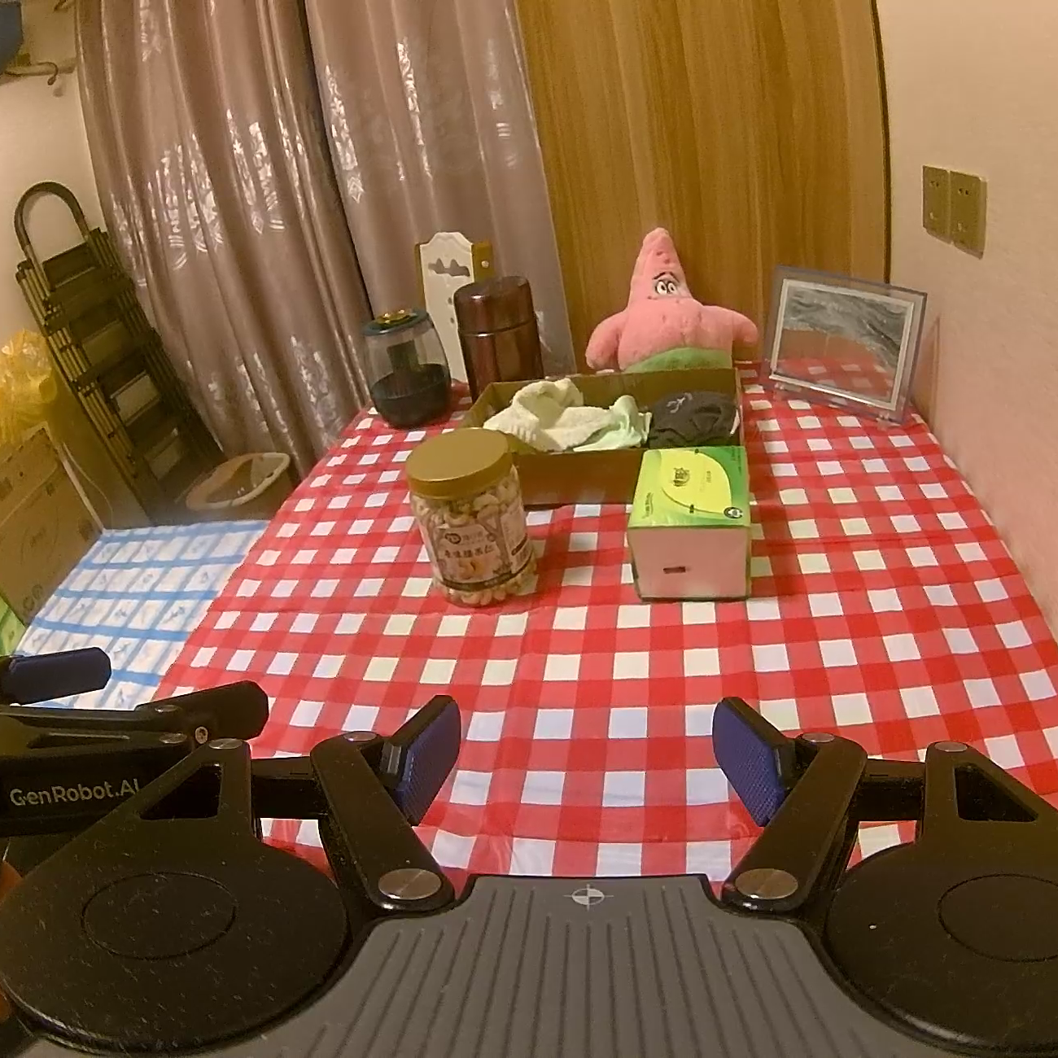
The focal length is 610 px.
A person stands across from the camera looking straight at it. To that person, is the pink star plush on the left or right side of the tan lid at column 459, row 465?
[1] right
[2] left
2
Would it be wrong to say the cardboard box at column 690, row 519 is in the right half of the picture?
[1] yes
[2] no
2
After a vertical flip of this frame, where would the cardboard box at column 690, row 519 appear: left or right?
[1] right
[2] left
1
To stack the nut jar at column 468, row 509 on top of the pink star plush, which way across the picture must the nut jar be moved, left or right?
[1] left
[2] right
2
